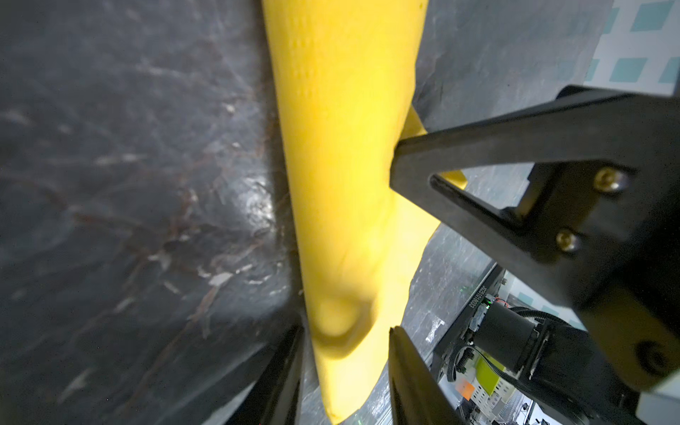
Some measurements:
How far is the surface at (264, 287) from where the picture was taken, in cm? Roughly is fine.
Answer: 8 cm or so.
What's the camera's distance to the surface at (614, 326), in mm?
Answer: Depth: 73 mm.
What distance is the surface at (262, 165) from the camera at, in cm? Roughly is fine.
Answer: 6 cm, roughly.
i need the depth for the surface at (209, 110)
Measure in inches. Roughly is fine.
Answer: 2 in from the camera.
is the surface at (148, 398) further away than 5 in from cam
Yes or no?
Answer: No.
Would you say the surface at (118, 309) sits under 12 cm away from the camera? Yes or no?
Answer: Yes.
